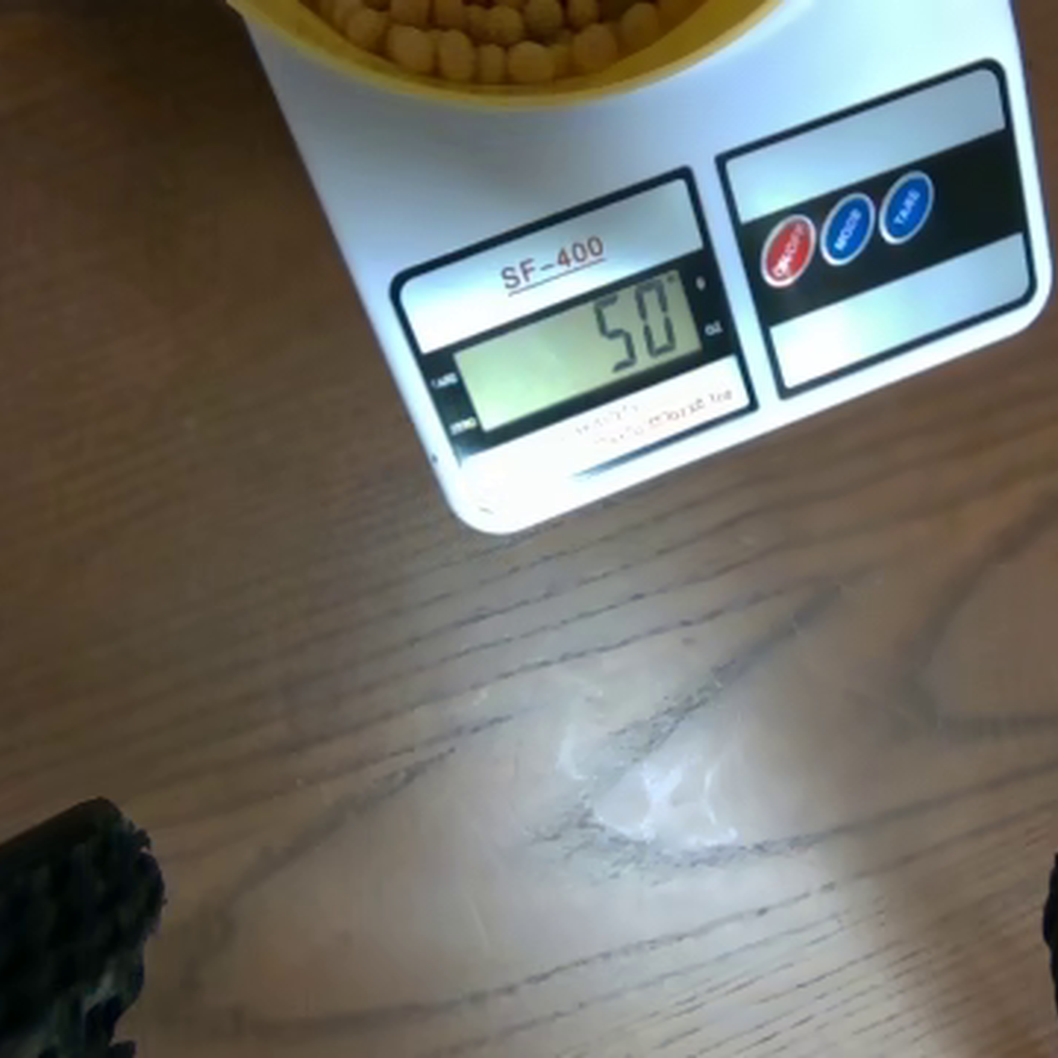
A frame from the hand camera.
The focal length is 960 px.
**Question:** Check whether the width of the display is under 0.8 cm. Yes or no?
**Answer:** No

